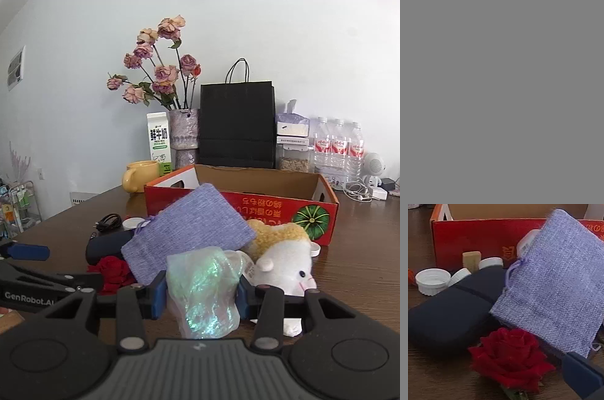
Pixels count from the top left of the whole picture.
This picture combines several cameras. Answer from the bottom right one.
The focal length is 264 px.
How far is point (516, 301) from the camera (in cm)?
21.6
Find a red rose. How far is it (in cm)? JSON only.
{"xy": [511, 359], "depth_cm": 17.4}
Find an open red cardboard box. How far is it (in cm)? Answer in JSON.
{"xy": [481, 234], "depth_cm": 32.5}
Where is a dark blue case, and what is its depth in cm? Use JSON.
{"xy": [445, 315], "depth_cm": 22.1}
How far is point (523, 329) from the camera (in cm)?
20.1
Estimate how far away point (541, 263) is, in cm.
23.1
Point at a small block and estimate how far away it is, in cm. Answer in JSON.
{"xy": [471, 259], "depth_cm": 32.4}
